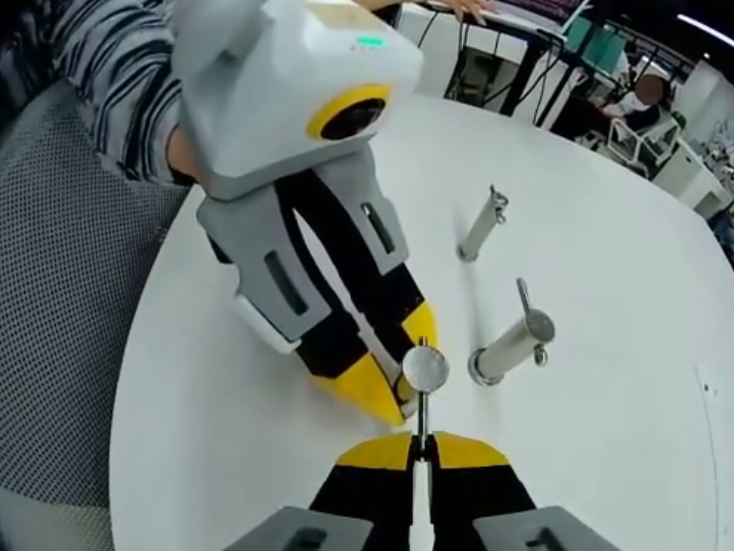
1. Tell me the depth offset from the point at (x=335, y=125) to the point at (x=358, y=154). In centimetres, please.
5.3 cm
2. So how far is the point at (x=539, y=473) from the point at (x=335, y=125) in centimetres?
21.7 cm
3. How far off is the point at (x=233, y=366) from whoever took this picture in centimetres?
17.0 cm
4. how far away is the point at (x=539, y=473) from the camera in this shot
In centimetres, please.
14.8 cm
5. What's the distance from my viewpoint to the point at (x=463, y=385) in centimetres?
18.1 cm
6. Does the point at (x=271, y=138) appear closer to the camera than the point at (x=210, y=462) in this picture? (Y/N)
Y
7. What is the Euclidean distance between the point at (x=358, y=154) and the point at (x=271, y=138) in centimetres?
6.5 cm
